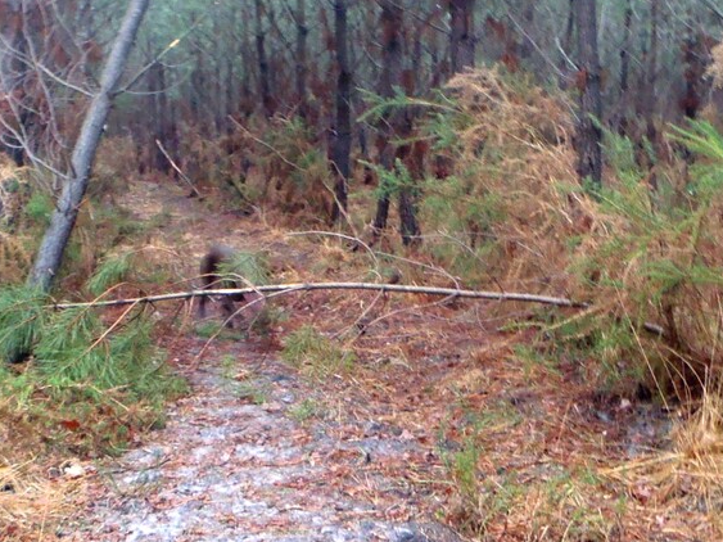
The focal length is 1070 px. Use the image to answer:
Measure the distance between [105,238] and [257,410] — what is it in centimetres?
312

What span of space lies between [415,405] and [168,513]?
207cm

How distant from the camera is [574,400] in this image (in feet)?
20.5

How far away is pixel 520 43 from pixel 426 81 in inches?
49.6

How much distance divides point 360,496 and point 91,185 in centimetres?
561

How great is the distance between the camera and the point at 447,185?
336 inches

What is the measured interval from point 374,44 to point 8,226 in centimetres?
741

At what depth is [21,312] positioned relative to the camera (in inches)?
263

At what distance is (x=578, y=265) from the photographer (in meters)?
6.12

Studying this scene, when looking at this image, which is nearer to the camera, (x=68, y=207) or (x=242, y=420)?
(x=242, y=420)

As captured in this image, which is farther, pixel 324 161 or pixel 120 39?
pixel 324 161

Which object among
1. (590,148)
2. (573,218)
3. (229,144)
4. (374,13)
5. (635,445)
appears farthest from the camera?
(229,144)

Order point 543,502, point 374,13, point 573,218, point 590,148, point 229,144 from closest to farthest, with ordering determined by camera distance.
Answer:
1. point 543,502
2. point 573,218
3. point 590,148
4. point 374,13
5. point 229,144

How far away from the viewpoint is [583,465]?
17.0ft

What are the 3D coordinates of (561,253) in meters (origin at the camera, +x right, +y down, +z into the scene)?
(1.24, -0.10, 6.81)

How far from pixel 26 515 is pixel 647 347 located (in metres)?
3.36

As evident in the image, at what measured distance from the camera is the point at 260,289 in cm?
611

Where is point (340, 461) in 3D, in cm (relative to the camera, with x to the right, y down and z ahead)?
(-11, 98, 548)

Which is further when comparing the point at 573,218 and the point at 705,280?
the point at 573,218

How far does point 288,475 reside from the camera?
530 centimetres

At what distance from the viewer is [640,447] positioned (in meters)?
5.56

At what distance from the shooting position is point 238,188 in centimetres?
1746

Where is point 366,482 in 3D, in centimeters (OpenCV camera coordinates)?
(2, 102, 517)
